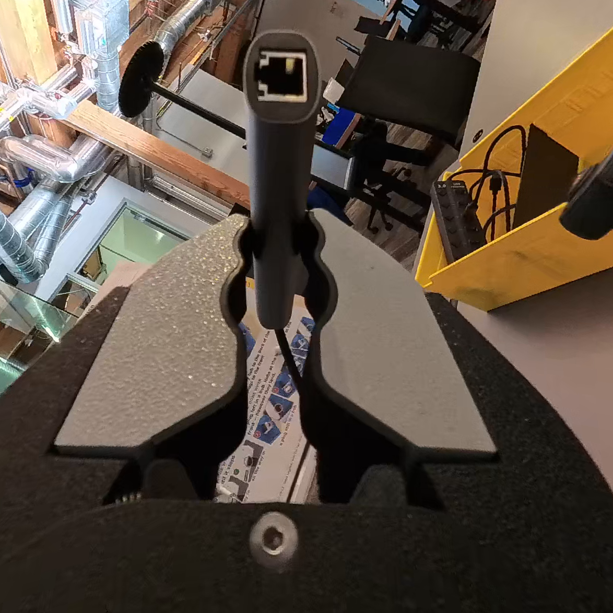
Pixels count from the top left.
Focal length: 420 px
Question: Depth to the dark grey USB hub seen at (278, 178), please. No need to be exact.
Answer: 9cm

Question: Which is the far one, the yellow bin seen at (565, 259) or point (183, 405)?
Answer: The yellow bin seen at (565, 259)

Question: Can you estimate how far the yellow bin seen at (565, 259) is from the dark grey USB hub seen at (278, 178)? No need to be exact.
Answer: 43cm

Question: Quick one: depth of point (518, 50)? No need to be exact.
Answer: 94cm

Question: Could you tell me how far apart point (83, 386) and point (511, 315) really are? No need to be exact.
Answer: 54cm

